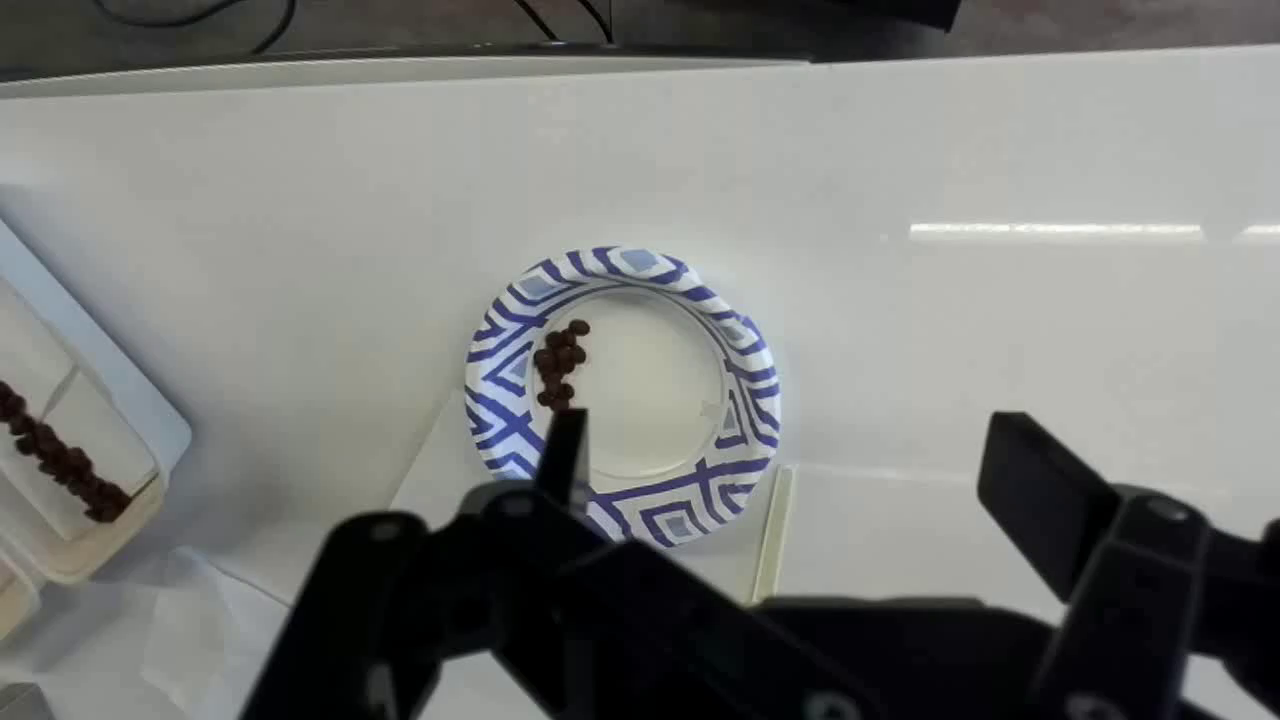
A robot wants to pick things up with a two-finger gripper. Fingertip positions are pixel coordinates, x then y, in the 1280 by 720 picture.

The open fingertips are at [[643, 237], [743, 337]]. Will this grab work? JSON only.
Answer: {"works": false, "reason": "too_narrow"}

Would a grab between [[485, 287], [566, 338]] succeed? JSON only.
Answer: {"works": true}

